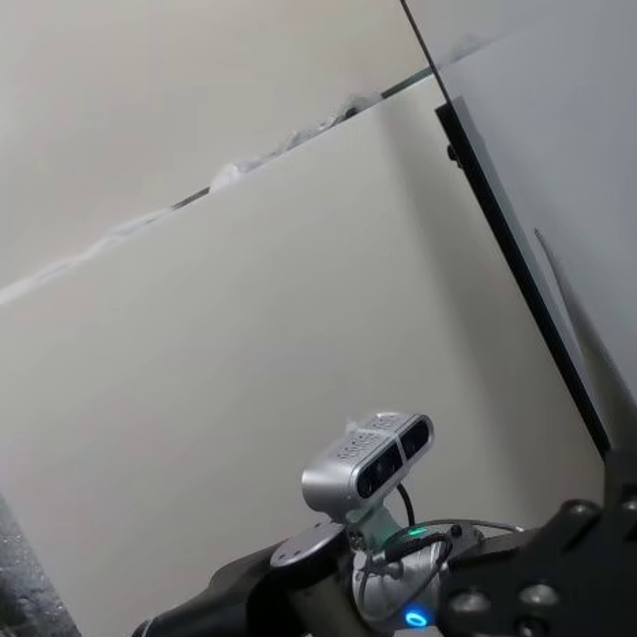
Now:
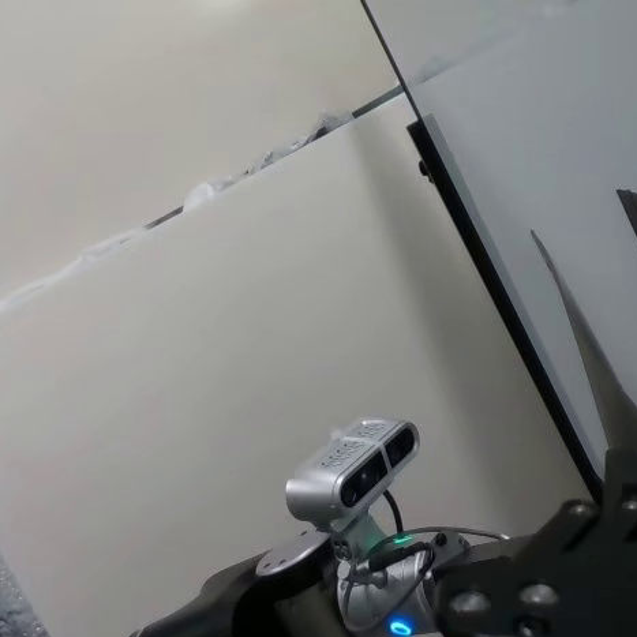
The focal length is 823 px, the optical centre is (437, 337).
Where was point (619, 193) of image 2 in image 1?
out of view
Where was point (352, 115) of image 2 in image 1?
[381, 95]
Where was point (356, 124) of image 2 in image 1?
[386, 105]
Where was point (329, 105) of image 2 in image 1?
[357, 85]
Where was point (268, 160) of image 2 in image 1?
[294, 141]
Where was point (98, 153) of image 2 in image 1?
[126, 132]
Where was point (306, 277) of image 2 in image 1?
[331, 262]
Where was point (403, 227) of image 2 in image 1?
[431, 212]
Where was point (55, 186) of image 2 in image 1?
[82, 165]
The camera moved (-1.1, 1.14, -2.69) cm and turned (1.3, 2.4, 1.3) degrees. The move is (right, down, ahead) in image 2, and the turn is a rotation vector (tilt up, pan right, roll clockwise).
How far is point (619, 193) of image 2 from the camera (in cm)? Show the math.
Same point in image 1: out of view, so can't triangulate
Depth by eye ≈ 41.0 cm
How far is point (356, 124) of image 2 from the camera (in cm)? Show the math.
Same point in image 1: (386, 105)
Lens distortion: small
With the camera's turn undone = (386, 105) rotated by (-1.3, -2.4, -1.3) degrees = (347, 126)
Disparity in x = 347 − 356 = -9 px, too small to triangulate
Depth by eye ≈ 106.2 cm
